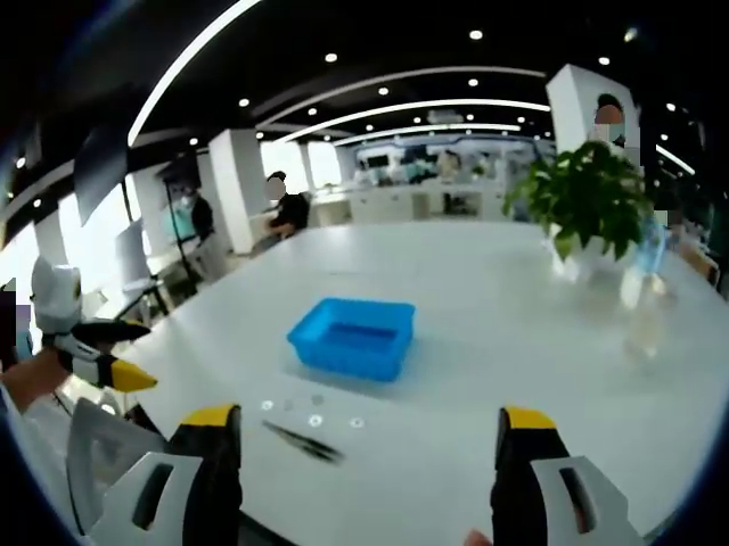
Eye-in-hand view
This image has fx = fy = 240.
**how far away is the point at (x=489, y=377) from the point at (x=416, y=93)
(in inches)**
178.7 inches

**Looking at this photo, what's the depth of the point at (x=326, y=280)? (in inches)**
25.0 inches

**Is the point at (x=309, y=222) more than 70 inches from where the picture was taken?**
yes

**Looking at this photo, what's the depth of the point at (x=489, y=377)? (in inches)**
10.9 inches

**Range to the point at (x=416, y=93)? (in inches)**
121.2 inches

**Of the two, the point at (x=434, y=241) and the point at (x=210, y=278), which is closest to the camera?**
the point at (x=434, y=241)

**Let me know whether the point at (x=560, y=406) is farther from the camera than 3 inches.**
yes

